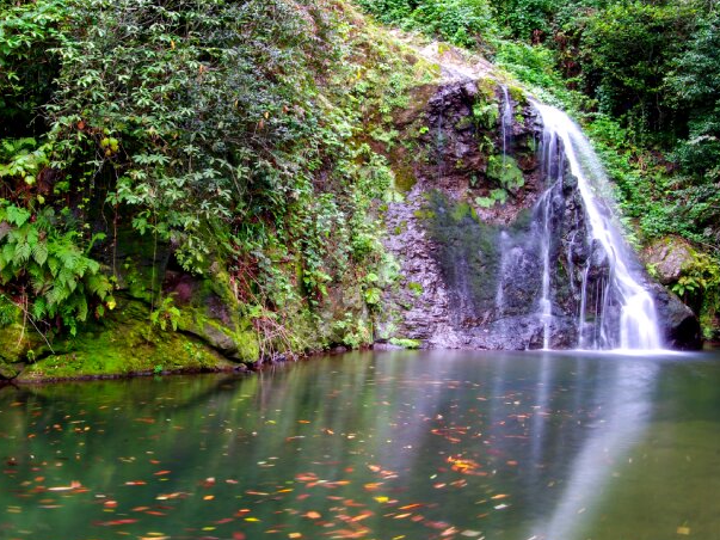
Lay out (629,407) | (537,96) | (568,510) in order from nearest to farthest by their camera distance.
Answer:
(568,510), (629,407), (537,96)

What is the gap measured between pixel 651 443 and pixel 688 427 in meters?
1.03

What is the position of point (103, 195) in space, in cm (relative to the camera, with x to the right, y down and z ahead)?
(-352, -102, 927)

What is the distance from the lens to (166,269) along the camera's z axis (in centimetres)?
946

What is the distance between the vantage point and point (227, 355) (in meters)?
9.83

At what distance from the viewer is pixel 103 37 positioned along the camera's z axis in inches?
331

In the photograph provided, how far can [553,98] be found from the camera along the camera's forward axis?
19981 mm

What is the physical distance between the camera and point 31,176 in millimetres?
8267

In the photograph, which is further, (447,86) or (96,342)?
(447,86)

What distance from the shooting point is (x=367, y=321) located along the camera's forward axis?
13820 mm

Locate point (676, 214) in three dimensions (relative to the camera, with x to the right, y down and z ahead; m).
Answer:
(8.51, -1.49, 18.35)

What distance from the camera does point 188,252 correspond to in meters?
9.34

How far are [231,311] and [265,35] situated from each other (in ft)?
13.1

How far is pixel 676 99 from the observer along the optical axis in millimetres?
19912

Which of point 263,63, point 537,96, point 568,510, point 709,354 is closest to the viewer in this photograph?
point 568,510

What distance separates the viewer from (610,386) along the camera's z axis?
9589 mm

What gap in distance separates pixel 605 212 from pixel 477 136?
12.8 ft

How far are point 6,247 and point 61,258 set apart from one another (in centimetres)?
63

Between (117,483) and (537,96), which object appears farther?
(537,96)

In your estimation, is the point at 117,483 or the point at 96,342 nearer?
the point at 117,483

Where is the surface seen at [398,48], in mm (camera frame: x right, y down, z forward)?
(946, -5490, 16936)

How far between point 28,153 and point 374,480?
624 centimetres

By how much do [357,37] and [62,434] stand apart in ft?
41.6
